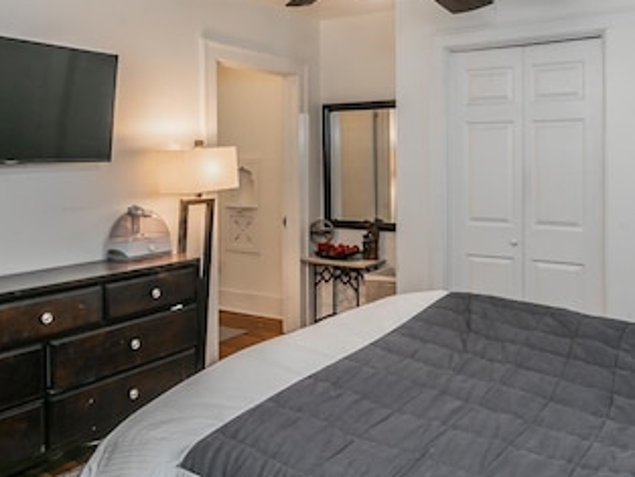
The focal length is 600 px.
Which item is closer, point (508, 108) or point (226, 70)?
point (508, 108)

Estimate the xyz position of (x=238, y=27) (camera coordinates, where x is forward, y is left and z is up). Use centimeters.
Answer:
(416, 53, 148)

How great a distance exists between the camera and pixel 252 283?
221 inches

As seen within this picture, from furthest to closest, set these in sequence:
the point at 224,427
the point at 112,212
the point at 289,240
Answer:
the point at 289,240 > the point at 112,212 > the point at 224,427

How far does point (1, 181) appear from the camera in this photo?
3.11 m

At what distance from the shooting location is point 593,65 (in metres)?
3.08

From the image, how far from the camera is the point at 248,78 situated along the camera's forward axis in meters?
5.28

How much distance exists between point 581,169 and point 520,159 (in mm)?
360

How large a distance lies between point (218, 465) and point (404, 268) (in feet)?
8.35

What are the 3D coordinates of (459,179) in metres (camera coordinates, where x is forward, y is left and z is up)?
(3.63, -0.89, 0.37)

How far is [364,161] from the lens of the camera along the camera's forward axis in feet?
15.3

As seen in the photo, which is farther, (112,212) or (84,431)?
(112,212)

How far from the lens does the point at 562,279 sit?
3319 millimetres

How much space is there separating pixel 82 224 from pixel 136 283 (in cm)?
51

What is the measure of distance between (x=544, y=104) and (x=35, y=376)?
113 inches

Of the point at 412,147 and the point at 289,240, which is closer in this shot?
the point at 412,147

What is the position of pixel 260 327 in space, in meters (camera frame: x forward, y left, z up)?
(5.28, 0.44, -0.73)

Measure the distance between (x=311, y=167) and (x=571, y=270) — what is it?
2.30 m

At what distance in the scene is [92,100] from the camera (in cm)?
324

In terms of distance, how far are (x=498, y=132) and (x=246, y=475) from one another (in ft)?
8.79

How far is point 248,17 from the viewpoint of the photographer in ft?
13.9

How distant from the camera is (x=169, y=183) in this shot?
3.61 meters

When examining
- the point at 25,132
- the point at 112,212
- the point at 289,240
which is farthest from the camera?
the point at 289,240
